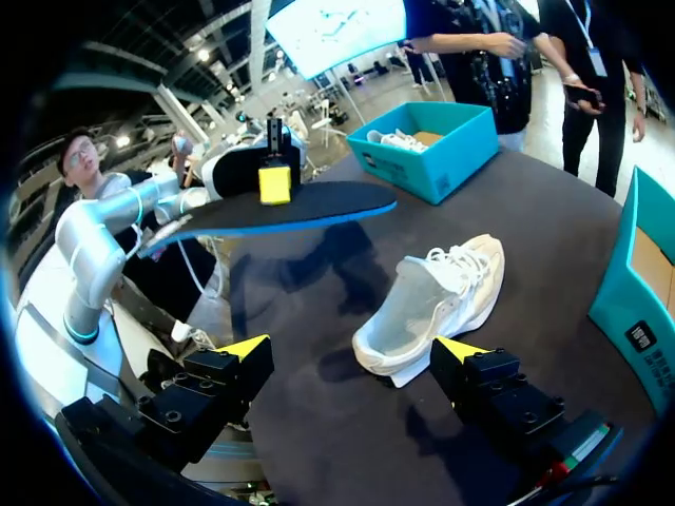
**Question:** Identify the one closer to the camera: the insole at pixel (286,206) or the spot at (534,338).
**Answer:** The insole at pixel (286,206) is closer to the camera.

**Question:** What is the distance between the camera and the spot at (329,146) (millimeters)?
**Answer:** Roughly 3581 mm.

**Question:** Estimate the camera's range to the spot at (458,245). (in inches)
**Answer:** The spot at (458,245) sits about 15.7 in away.

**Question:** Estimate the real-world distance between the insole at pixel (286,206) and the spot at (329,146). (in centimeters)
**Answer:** They're about 396.8 cm apart.

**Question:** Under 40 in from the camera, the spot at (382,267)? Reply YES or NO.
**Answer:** YES

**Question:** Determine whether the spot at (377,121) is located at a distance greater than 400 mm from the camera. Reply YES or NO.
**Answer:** YES

